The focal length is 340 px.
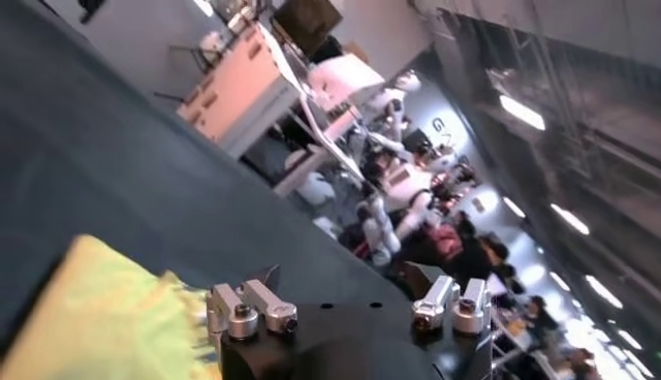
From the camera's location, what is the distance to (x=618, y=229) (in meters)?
5.110

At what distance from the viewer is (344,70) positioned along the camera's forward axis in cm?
279.8

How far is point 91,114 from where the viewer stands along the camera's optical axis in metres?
0.401

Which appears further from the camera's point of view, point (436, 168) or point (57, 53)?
point (436, 168)

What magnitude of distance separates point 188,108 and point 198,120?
274 mm

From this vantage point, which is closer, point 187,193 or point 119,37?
point 187,193

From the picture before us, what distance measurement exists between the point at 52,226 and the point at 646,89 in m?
4.701

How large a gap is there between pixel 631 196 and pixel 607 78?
5.996 feet

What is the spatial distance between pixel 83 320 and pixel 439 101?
7434mm

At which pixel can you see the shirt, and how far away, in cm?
[103, 320], 23.5 cm

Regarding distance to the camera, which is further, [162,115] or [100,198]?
[162,115]

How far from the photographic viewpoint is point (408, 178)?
2234 millimetres

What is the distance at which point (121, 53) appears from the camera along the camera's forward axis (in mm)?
2228

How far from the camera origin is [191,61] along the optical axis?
3.207m

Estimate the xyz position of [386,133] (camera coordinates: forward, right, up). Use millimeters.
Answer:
(3108, 510, 527)

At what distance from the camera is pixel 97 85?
44.4 cm

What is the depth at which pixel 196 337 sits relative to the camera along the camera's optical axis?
11.99 inches

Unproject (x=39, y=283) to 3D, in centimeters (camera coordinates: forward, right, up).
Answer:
(24.6, -21.3, -6.7)
